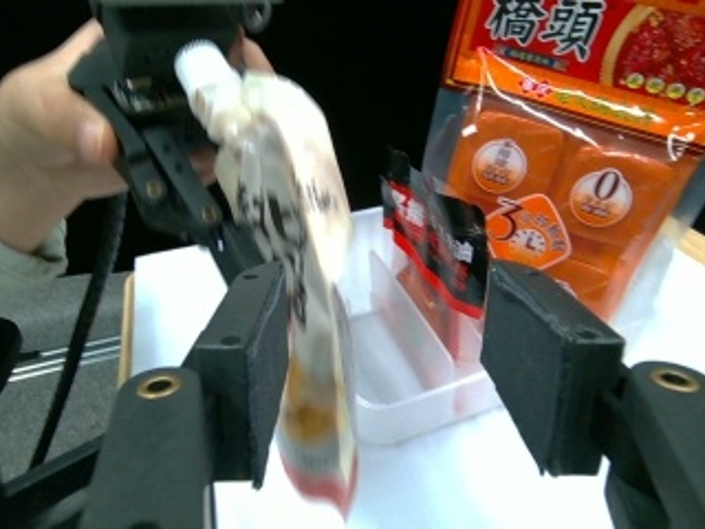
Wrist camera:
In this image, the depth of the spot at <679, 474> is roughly 5 centimeters.
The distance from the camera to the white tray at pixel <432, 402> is 28 centimeters.
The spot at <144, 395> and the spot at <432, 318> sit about 26 centimeters from each other.
